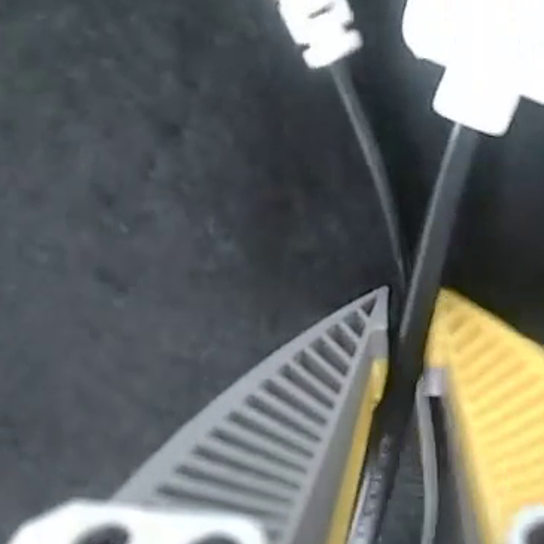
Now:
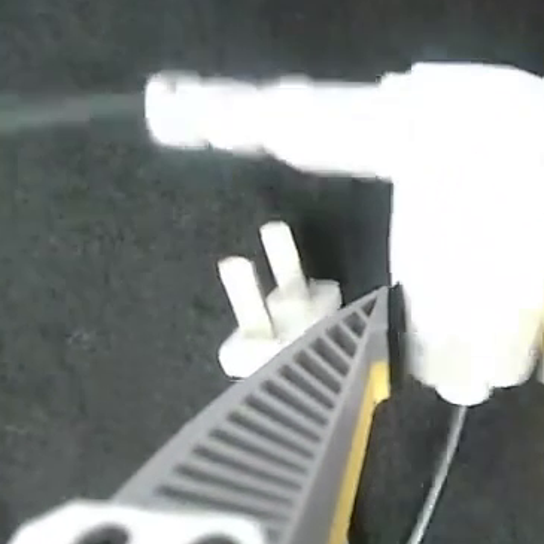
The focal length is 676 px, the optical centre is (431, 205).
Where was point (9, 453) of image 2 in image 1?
out of view
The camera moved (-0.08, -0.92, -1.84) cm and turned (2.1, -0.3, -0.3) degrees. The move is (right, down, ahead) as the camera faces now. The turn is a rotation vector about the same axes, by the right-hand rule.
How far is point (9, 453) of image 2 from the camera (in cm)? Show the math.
Match in image 1: out of view, so can't triangulate
Estimated depth ≈ 14.5 cm
